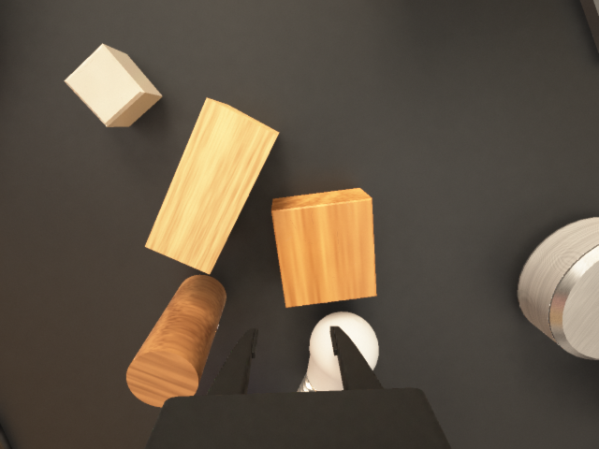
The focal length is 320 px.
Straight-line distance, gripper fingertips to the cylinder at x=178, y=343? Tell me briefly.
About 2.5 inches.
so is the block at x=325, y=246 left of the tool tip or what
No.
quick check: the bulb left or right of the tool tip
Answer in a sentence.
I'd say right.
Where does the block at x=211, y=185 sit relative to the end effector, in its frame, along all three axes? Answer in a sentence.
It needs 1.4 inches left, 3.4 inches up and 0.6 inches back.
